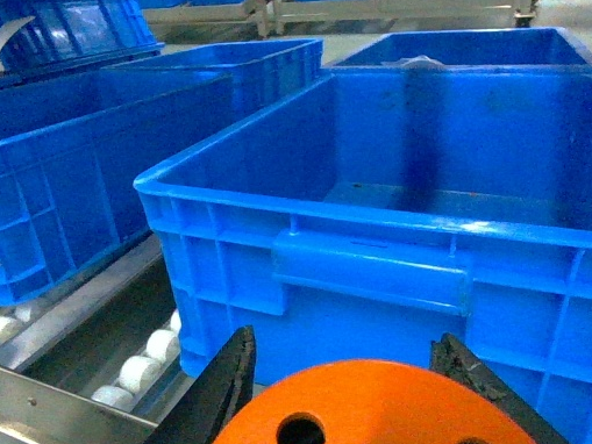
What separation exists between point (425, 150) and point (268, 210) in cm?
43.6

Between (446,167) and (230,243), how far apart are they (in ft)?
1.458

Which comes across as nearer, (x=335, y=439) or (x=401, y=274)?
(x=335, y=439)

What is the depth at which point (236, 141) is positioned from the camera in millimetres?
422

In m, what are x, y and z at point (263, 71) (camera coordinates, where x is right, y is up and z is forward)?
(-0.061, 0.280, 0.858)

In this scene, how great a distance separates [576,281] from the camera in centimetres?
22.3

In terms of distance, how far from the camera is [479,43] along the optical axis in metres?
0.978

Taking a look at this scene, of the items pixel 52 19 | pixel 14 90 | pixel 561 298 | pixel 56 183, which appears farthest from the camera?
pixel 52 19

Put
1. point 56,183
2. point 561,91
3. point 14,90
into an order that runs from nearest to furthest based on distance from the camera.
point 56,183 → point 561,91 → point 14,90

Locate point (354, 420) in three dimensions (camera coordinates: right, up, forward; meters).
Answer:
(0.008, -0.027, 0.062)

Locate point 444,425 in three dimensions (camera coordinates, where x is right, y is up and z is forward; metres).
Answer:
(0.022, -0.030, 0.069)

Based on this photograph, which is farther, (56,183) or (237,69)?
(237,69)

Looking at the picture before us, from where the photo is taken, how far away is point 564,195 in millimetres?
583

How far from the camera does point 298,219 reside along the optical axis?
0.266 meters

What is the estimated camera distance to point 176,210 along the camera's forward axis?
0.979 ft

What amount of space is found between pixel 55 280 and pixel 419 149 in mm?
494

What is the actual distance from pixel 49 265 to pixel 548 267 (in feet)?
1.570

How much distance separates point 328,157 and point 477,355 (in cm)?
44.5

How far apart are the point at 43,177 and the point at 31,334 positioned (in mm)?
162

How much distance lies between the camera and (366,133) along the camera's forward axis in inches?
26.41

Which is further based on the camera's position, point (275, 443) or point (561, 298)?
point (561, 298)

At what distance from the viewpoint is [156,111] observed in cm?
59.6

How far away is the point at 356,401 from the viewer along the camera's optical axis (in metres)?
0.065
